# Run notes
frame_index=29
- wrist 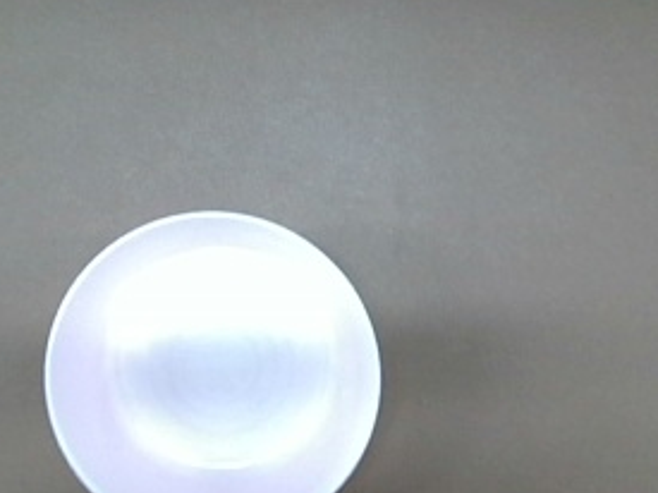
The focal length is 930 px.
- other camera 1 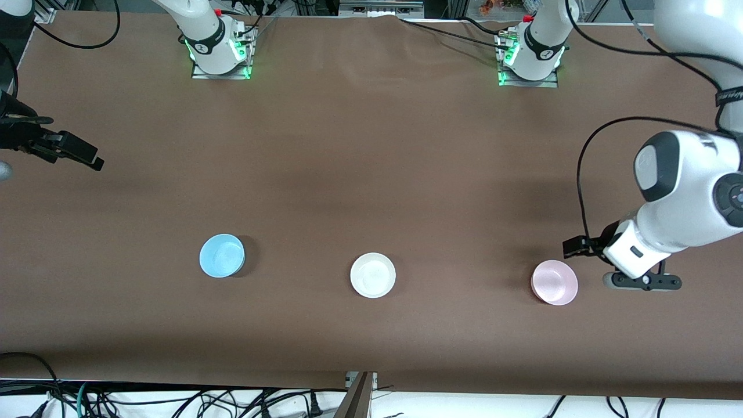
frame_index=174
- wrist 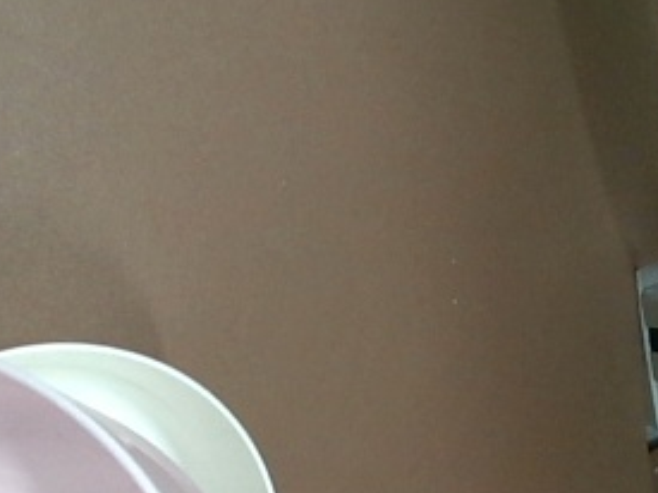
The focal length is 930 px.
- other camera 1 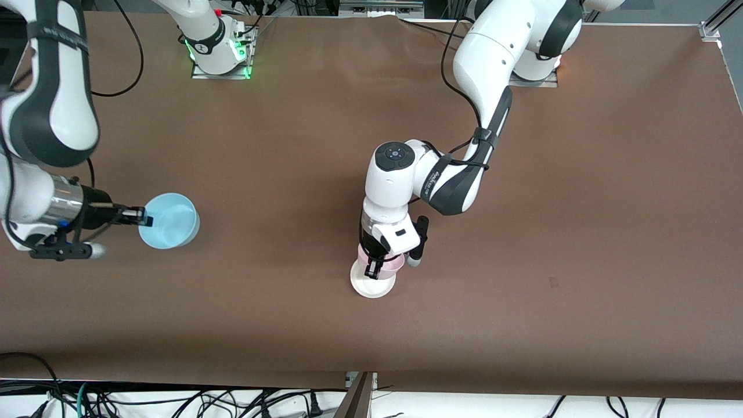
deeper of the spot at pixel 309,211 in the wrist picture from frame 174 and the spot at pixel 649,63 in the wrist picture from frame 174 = spot at pixel 649,63 in the wrist picture from frame 174
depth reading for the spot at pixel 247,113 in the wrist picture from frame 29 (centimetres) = 37.2
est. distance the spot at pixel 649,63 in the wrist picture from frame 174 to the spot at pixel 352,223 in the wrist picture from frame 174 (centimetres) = 14.7
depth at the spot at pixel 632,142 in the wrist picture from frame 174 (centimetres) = 36.8
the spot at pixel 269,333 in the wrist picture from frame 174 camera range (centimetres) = 30.0
